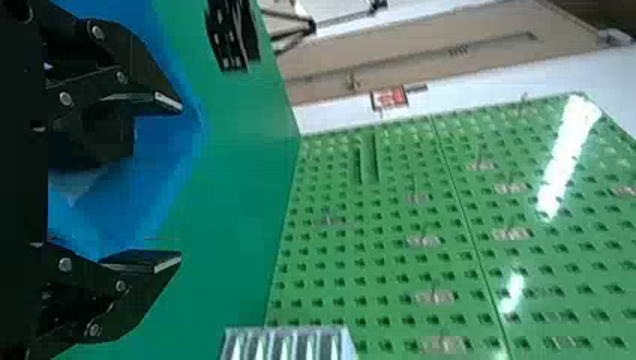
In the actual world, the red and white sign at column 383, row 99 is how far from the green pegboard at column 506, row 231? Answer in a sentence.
In the real scene, the red and white sign at column 383, row 99 and the green pegboard at column 506, row 231 are separated by 0.966 meters, point to point.

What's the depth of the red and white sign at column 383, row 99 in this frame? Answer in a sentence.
The camera is separated from the red and white sign at column 383, row 99 by 1.572 meters.

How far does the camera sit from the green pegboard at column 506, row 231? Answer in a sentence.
The camera sees the green pegboard at column 506, row 231 at a depth of 0.771 meters.

